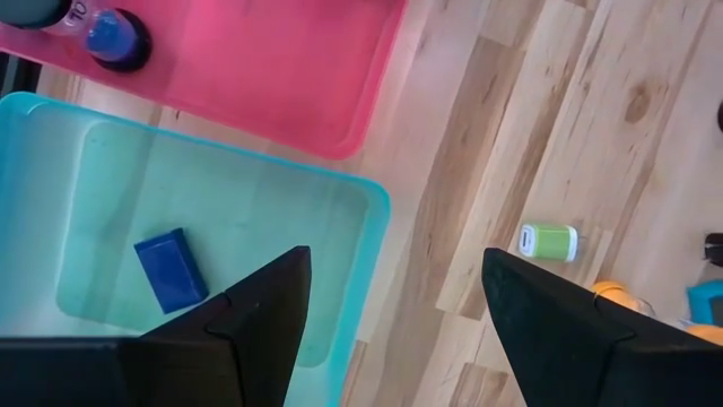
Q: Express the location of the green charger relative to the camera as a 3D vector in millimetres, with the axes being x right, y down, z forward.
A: (152, 27, 295)
